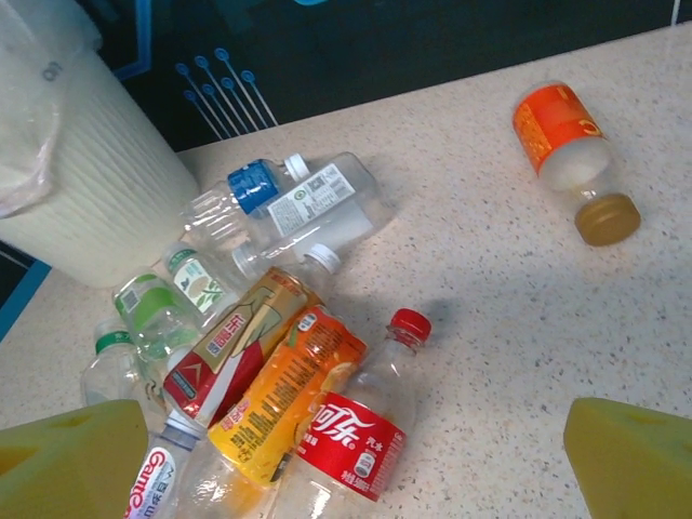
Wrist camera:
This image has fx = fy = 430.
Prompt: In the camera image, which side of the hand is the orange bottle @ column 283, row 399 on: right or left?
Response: left

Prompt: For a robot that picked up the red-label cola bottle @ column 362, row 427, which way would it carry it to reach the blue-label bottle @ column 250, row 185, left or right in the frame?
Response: left

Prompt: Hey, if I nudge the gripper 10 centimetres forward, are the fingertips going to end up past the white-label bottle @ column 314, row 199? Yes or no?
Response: no

